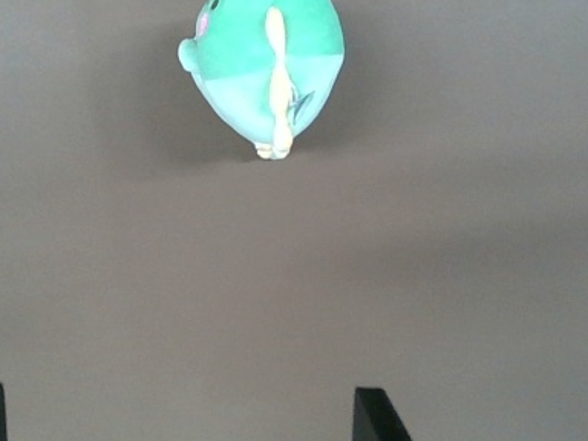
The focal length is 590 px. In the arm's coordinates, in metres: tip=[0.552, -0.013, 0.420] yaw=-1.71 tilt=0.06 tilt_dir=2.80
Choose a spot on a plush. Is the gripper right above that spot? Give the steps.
Plush: pixel (262, 57)
Where the gripper would land: (213, 173)
Offset right in the picture: about 0.036 m
Offset up in the picture: about 0.104 m
Picture right, in the arm's axes = (cos(yaw), sin(yaw)) = (cos(-1.71), sin(-1.71)) = (-0.139, -0.990)
Picture up, in the arm's axes = (-sin(yaw), cos(yaw)) = (0.990, -0.139)
Move = offset right * picture right + offset up * picture up = 0.036 * (-0.139, -0.990) + 0.104 * (0.990, -0.139) = (0.098, -0.050) m
Target = tip + move = (0.552, -0.013) + (0.098, -0.050) = (0.650, -0.063) m
Length of the move = sqrt(0.098^2 + (-0.050)^2) = 0.110 m
Lined up (within 0.02 m)? 0.110 >= 0.02, so no
